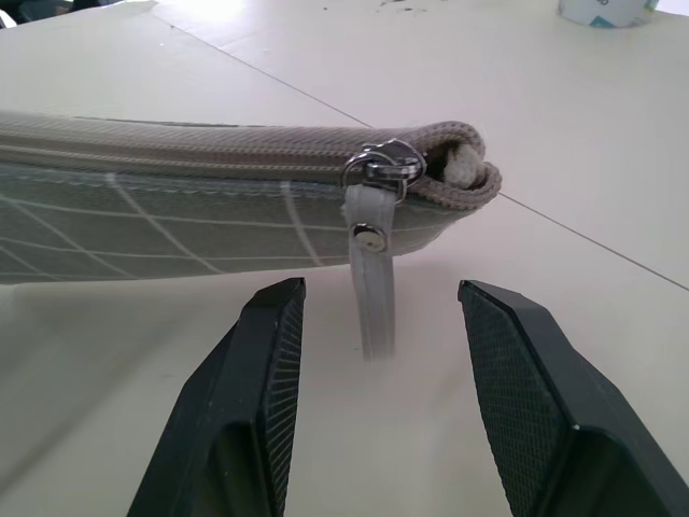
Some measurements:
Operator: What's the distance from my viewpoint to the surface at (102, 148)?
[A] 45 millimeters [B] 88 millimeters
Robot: B
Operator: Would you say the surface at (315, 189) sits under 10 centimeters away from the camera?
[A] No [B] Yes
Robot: B
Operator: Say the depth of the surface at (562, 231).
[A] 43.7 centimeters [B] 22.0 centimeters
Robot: B
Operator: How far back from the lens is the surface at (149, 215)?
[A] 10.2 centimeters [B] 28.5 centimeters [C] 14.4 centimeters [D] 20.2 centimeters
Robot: A
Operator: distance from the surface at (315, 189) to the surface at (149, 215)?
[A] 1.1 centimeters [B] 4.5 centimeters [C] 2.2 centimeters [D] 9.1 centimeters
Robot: B
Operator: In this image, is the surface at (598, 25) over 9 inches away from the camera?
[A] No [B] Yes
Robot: B
